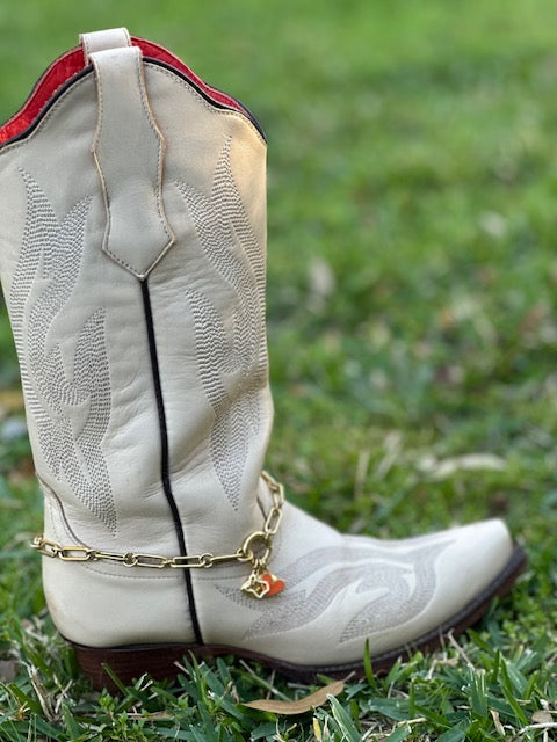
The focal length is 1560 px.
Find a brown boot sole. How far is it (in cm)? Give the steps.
Location: (385, 661)
Endpoints: (82, 671), (507, 591)
Apparent size = sqrt((507 - 82)**2 + (671 - 591)**2) = 432 px
Physical size ~ 24.6 cm
Depth = focal length * physical size / apparent size = 1560 * 24.6 / 432 = 88.8 cm
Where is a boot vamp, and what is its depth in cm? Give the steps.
Location: (351, 591)
Endpoints: (202, 619), (508, 559)
Apparent size = sqrt((508 - 202)**2 + (619 - 559)**2) = 312 px
Physical size ~ 18.2 cm
Depth = focal length * physical size / apparent size = 1560 * 18.2 / 312 = 91.0 cm
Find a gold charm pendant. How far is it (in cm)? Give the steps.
Location: (262, 583)
Endpoints: (244, 582), (286, 586)
Apparent size = sqrt((286 - 244)**2 + (586 - 582)**2) = 42 px
Physical size ~ 2.4 cm
Depth = focal length * physical size / apparent size = 1560 * 2.4 / 42 = 89.1 cm
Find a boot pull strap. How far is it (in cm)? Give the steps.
Location: (128, 159)
Endpoints: (111, 31), (142, 277)
Apparent size = sqrt((142 - 111)**2 + (277 - 31)**2) = 248 px
Physical size ~ 12.5 cm
Depth = focal length * physical size / apparent size = 1560 * 12.5 / 248 = 78.6 cm
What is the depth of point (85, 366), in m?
0.819
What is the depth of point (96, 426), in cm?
83.5
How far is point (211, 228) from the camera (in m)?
0.813
